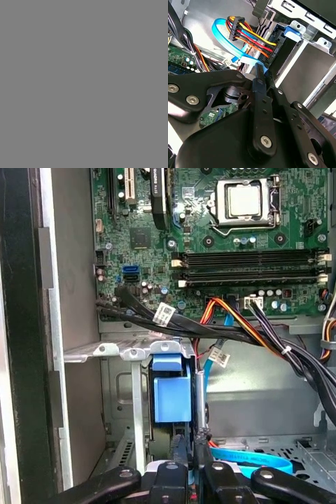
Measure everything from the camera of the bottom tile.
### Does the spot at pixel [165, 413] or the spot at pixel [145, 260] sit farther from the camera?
The spot at pixel [145, 260] is further.

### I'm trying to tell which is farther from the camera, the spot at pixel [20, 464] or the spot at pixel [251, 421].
The spot at pixel [251, 421] is further away.

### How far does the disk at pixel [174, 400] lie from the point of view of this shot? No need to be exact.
Close to 6 inches.

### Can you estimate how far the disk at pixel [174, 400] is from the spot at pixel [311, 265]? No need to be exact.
Looks like 9 inches.

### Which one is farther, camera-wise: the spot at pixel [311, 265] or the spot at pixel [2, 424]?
The spot at pixel [2, 424] is farther.

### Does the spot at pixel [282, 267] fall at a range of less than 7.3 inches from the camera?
nope

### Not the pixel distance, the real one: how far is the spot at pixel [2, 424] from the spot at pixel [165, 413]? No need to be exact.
Approximately 11 inches.

